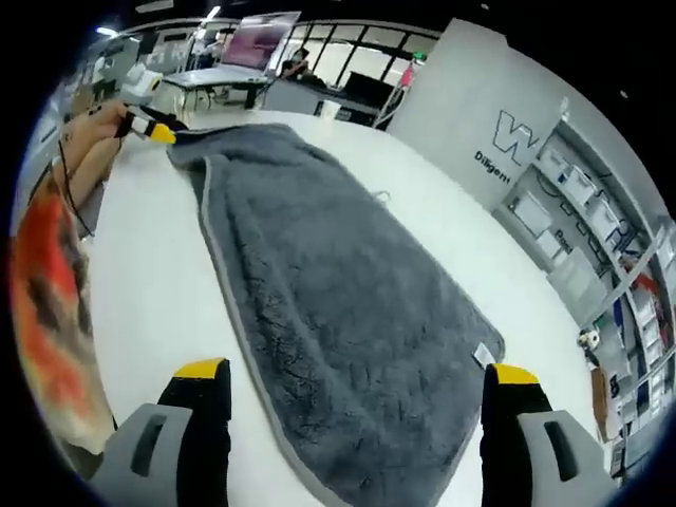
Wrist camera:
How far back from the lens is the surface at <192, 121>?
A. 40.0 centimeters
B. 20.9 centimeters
A
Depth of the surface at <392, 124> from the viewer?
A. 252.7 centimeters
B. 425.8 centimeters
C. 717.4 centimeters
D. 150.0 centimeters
A
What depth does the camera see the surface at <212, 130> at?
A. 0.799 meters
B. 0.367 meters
B
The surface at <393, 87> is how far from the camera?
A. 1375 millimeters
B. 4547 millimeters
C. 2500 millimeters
C
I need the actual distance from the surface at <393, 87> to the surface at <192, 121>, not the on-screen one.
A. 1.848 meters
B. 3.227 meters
B
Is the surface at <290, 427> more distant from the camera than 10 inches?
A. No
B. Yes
A
